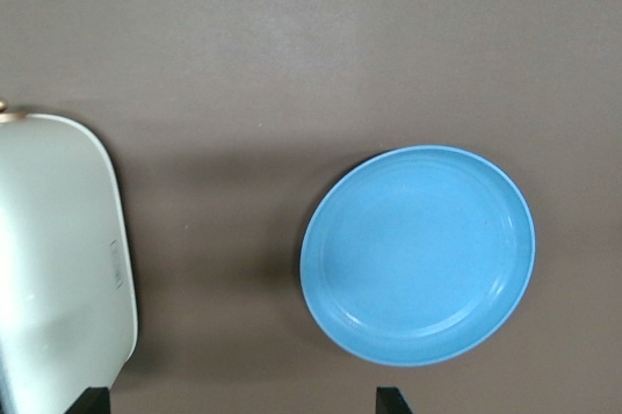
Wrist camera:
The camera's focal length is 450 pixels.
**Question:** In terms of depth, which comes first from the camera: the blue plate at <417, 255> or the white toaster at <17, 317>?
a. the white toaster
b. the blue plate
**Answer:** a

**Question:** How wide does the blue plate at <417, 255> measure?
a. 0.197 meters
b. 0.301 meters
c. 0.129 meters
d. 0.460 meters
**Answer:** a

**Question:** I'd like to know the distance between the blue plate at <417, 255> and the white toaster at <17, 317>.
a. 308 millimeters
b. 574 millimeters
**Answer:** a

